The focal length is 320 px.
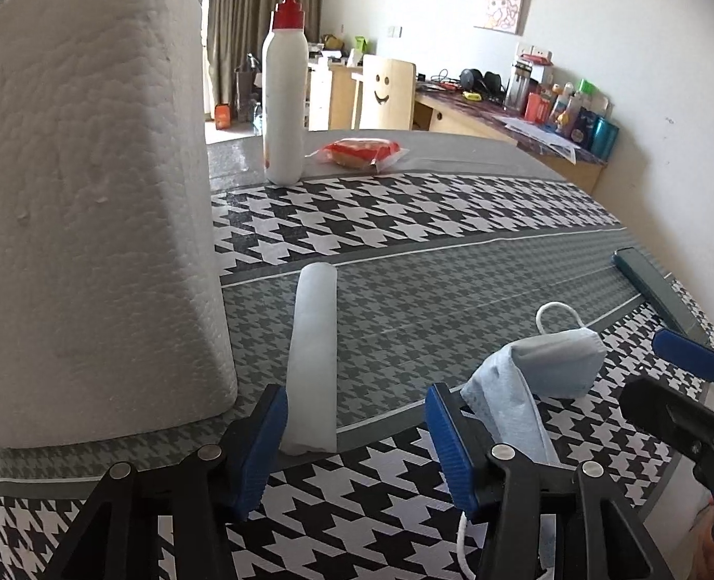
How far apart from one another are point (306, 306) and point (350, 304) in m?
0.029

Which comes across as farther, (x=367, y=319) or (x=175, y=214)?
(x=367, y=319)

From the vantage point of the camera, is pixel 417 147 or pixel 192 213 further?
pixel 417 147

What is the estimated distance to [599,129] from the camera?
748mm

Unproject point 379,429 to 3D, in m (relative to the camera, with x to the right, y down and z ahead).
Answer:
(0.010, 0.061, 0.130)

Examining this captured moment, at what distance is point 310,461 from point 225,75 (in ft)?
11.966

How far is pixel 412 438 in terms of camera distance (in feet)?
0.420

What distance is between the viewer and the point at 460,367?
15.8cm

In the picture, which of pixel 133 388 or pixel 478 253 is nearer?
pixel 133 388

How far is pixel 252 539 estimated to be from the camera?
8.9 cm

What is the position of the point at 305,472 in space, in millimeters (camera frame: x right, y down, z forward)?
(-21, 73, 113)

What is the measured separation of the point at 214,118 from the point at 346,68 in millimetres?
1935

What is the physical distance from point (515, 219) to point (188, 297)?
0.304 m

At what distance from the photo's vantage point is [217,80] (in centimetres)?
260.2

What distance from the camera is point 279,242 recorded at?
216 mm

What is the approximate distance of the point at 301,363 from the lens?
0.459 ft

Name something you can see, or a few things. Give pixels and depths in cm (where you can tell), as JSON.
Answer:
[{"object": "white foam roll", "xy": [313, 351], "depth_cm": 14.6}, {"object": "houndstooth tablecloth", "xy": [405, 237], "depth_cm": 23.7}, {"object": "red snack packet", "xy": [361, 151], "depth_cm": 30.8}, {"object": "large white foam block", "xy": [73, 206]}, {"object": "white pump bottle", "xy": [283, 102], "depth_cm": 22.5}, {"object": "light blue face mask", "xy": [535, 367], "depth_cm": 12.1}]

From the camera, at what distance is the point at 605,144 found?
0.762 meters
